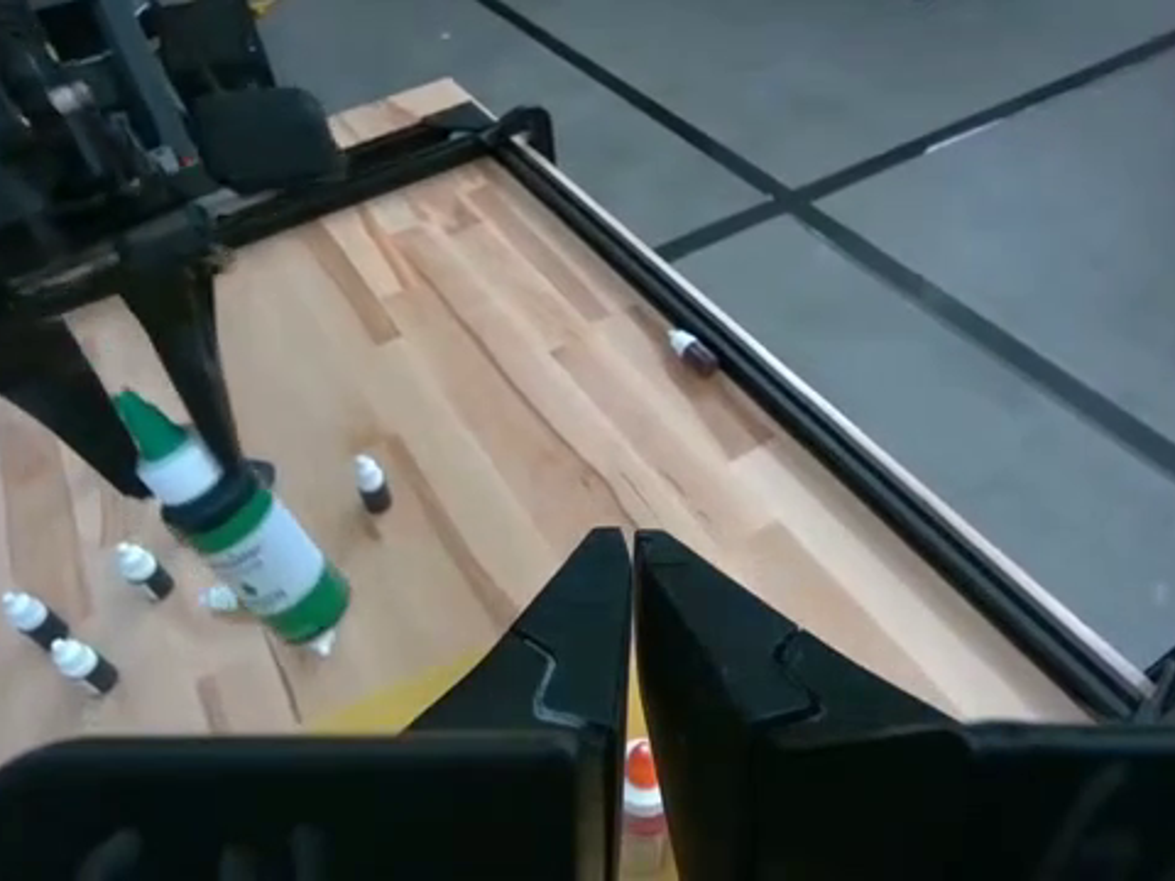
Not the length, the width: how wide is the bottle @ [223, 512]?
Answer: Around 3.0 centimeters, I'd say.
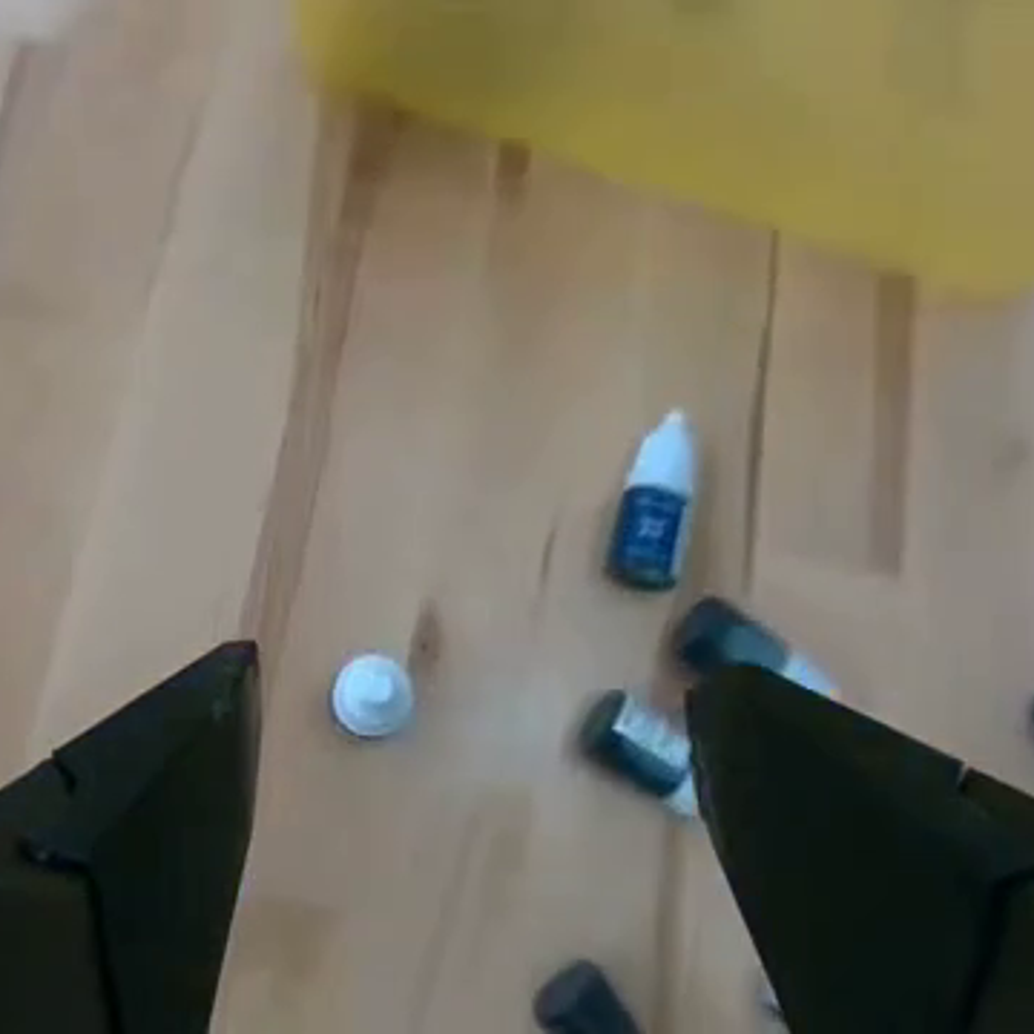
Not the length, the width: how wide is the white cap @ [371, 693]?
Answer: Around 1.8 centimeters, I'd say.
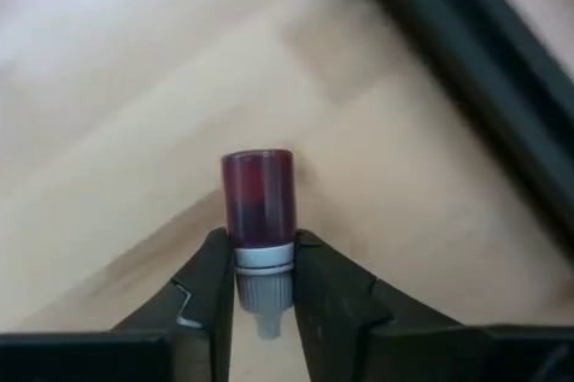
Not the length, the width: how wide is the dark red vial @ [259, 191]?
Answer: Around 1.7 centimeters, I'd say.
